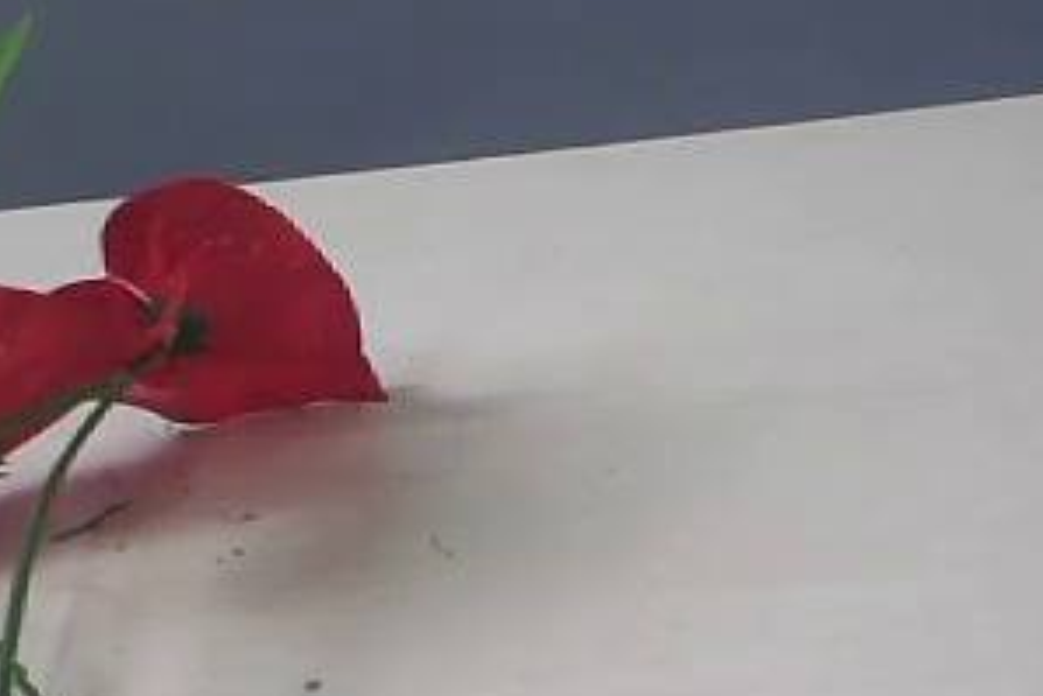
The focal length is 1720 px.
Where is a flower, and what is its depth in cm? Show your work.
Pixel: (253, 309)
Endpoints: (219, 180), (258, 411)
Span in the image = √((258 - 219)² + (411 - 180)²) = 234 px
Real span ≈ 6.9 cm
Depth = focal length · real span / span in the image = 1720 · 6.9 / 234 = 50.7 cm
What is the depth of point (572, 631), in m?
0.430
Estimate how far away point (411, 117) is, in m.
0.962
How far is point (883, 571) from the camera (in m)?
0.438
